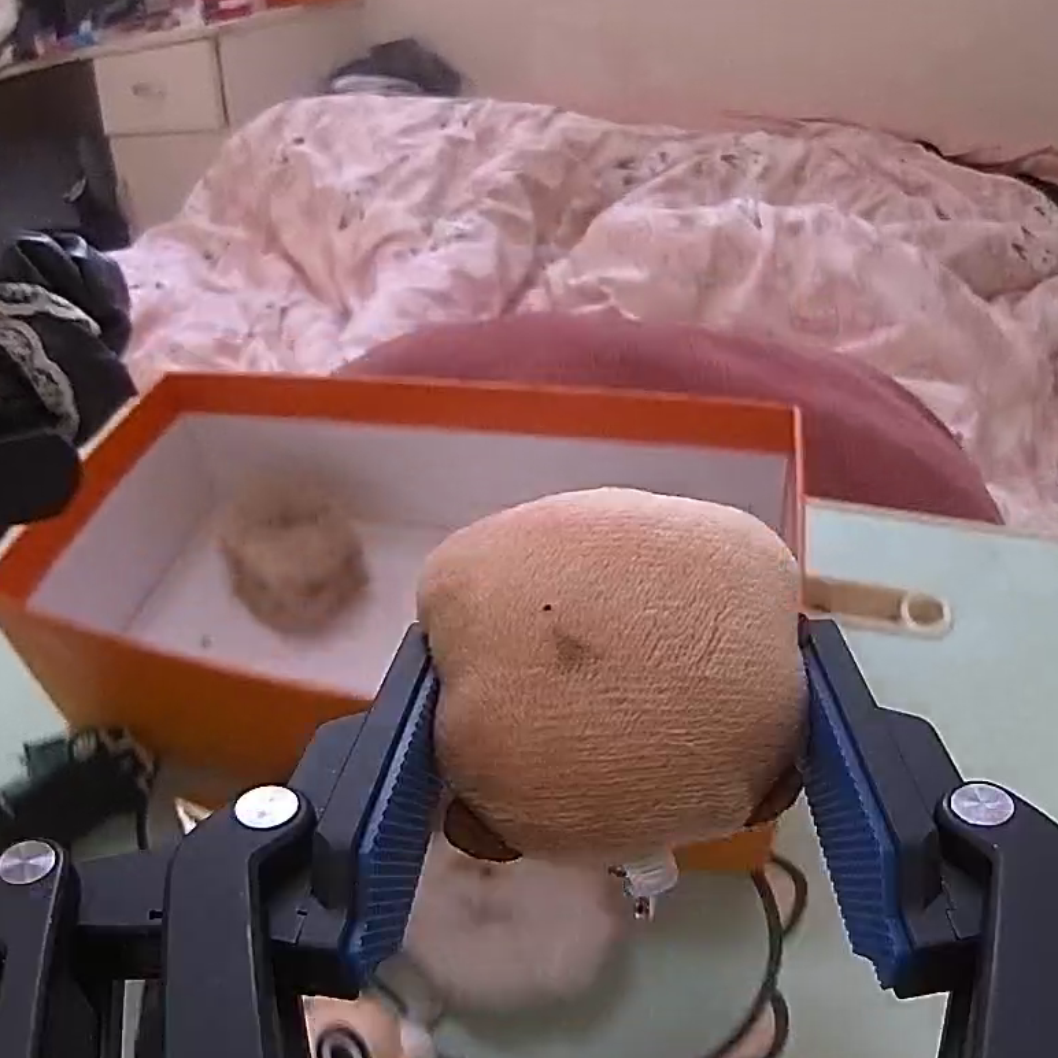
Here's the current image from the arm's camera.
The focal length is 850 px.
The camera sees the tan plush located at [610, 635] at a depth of 97 mm.
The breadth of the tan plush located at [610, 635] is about 44 mm.
